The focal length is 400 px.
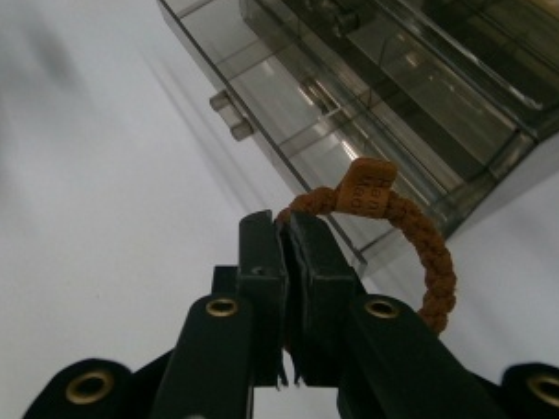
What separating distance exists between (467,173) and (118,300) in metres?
0.203

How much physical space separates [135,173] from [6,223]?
0.097 m

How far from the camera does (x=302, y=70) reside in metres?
0.299

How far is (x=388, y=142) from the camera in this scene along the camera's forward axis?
25.9 cm

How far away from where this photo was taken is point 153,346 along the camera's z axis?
223mm

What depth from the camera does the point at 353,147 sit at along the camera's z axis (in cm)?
27.0

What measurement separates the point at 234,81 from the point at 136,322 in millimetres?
187

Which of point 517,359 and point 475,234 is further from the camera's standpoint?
point 475,234

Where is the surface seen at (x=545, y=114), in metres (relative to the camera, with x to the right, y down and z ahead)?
(0.094, -0.034, 0.153)

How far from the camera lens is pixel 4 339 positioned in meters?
0.227

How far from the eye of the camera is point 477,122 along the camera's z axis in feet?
0.564

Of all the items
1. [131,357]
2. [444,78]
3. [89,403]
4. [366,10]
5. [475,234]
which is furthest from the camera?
[475,234]

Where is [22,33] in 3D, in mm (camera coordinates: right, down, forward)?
(-232, -160, 339)

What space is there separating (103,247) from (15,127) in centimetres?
13.8

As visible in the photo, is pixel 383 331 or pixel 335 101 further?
pixel 335 101

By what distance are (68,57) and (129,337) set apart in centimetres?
24.5

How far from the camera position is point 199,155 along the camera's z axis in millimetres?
276

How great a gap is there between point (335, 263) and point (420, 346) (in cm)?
2.2

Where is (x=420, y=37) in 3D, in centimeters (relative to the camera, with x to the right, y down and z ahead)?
(5.8, -7.1, 17.2)

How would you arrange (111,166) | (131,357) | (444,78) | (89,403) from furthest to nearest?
(111,166) > (131,357) > (444,78) > (89,403)

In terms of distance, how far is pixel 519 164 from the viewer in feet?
0.542

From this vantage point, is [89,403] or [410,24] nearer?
[89,403]

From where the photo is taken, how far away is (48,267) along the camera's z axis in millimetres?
246
